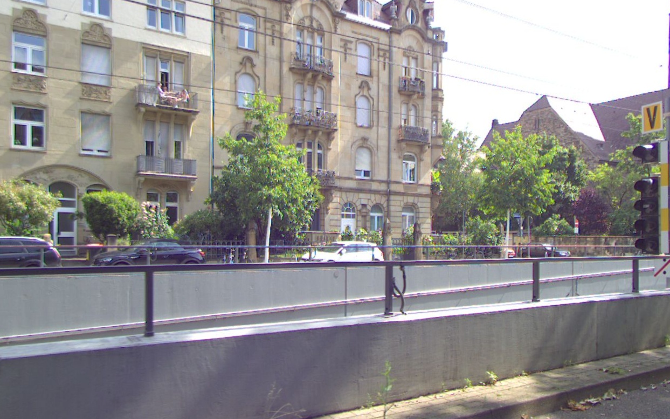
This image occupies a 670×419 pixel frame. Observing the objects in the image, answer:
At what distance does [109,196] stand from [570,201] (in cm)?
4230

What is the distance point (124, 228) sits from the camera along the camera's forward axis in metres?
25.8

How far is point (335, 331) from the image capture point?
1355cm

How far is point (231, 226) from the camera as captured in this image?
27139mm

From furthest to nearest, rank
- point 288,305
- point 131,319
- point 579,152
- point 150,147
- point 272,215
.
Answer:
point 579,152
point 150,147
point 272,215
point 288,305
point 131,319

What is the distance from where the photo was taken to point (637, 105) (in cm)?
794

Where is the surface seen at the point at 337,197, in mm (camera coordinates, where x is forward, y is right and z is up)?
(36711, 117, 804)

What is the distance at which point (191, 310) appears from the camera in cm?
1139

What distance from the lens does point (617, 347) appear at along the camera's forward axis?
6.29m

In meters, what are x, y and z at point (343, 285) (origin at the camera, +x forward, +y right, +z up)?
(13.70, 0.22, -1.89)

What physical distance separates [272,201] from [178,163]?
284 inches

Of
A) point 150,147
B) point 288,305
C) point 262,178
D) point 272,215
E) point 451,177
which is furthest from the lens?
point 451,177

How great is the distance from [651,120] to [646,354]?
343cm

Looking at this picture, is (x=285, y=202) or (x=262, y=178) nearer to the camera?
(x=262, y=178)

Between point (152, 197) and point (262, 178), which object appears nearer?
point (262, 178)

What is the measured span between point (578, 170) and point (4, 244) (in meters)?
55.2

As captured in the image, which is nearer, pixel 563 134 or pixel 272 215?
pixel 272 215

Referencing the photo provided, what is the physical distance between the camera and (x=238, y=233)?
28269mm

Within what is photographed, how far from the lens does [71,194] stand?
90.7ft

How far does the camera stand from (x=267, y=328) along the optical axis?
41.0 feet

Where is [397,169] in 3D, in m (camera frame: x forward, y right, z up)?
(39.66, 4.60, 2.80)

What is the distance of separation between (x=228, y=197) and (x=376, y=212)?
15.1 metres

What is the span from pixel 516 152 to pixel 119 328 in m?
27.3
